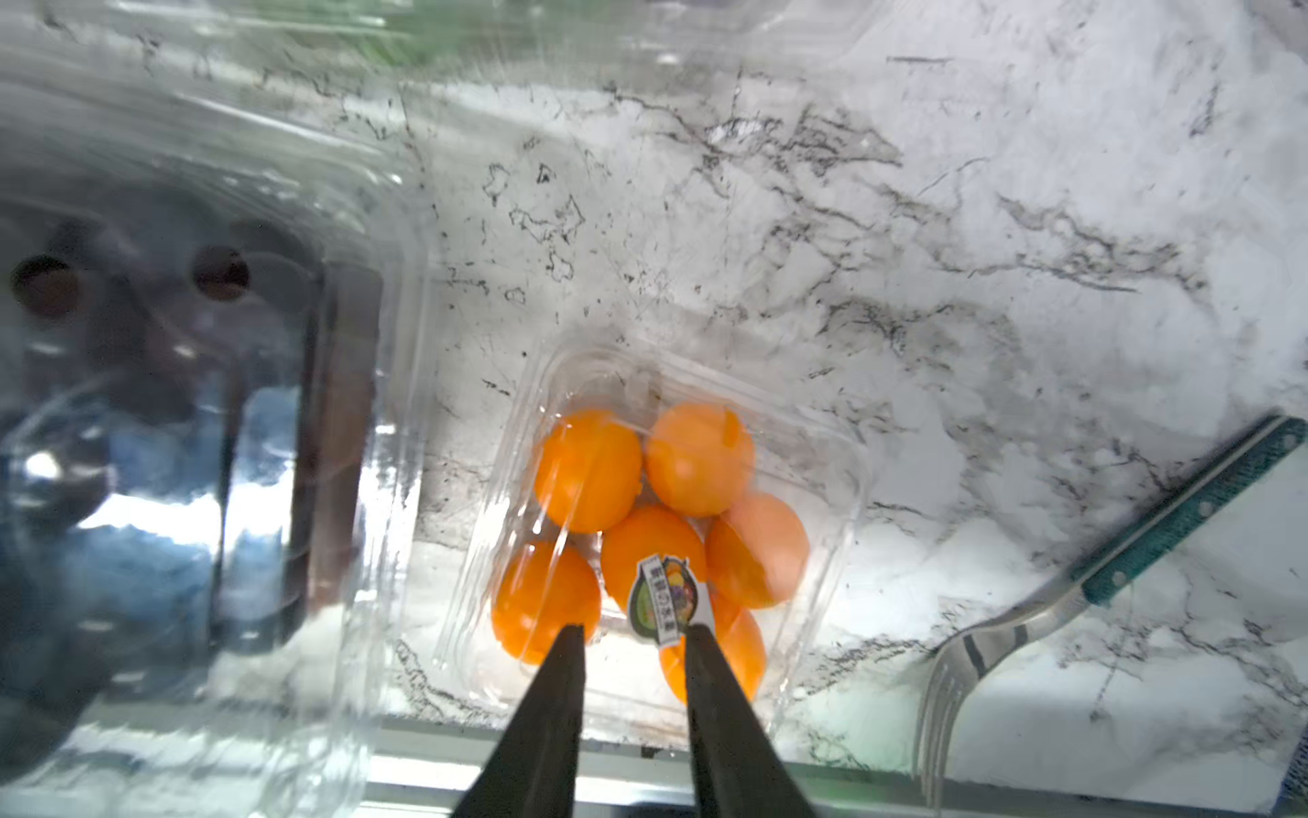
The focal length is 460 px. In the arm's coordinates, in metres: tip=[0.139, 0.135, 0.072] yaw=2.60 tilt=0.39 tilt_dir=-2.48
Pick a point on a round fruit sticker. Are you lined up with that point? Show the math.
Round fruit sticker: at (670, 598)
Spot straight below the gripper: (619, 565)
Error right in the picture ≈ 0.014 m
Error up in the picture ≈ -0.007 m
Picture right, in the arm's axes = (cos(yaw), sin(yaw)) = (cos(2.60), sin(2.60)) = (-0.857, 0.516)
Picture up, in the arm's axes = (-sin(yaw), cos(yaw)) = (-0.516, -0.857)
Move = error right × picture right + error up × picture up = 0.014 × (-0.857, 0.516) + (-0.007) × (-0.516, -0.857) = (-0.008, 0.013) m
New position = tip + move = (0.139, 0.135) + (-0.008, 0.013) = (0.131, 0.148) m
Length of the move = √((-0.008)² + 0.013²) = 0.015 m
Lined up (within 0.02 m)? 0.015 < 0.02, so yes
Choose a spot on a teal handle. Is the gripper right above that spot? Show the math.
Teal handle: at (1114, 574)
Spot straight below the gripper: (619, 565)
Error right in the picture ≈ 0.205 m
Error up in the picture ≈ -0.023 m
Picture right, in the arm's axes = (cos(yaw), sin(yaw)) = (cos(2.60), sin(2.60)) = (-0.857, 0.516)
Picture up, in the arm's axes = (-sin(yaw), cos(yaw)) = (-0.516, -0.857)
Move = error right × picture right + error up × picture up = 0.205 × (-0.857, 0.516) + (-0.023) × (-0.516, -0.857) = (-0.164, 0.125) m
New position = tip + move = (0.139, 0.135) + (-0.164, 0.125) = (-0.025, 0.260) m
Length of the move = √((-0.164)² + 0.125²) = 0.206 m
Lined up (within 0.02 m)? 0.206 ≥ 0.02, so no
